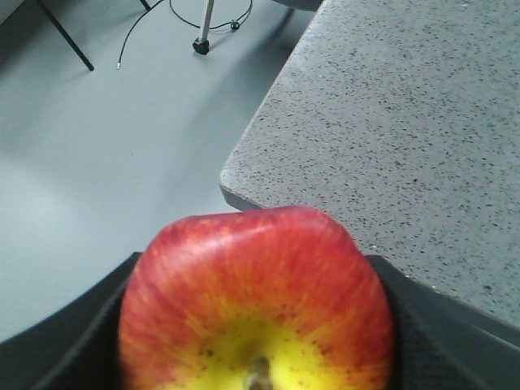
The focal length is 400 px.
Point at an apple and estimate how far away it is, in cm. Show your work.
Pixel: (256, 301)
Opposite edges: (123, 298), (385, 298)
Apparent span = 385 - 123 = 262 px
True span ~ 5.8 cm
Depth = focal length * true span / apparent span = 400 * 5.8 / 262 = 8.9 cm
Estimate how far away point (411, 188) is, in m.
0.325
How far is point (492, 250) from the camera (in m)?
0.301
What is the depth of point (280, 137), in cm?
35.4
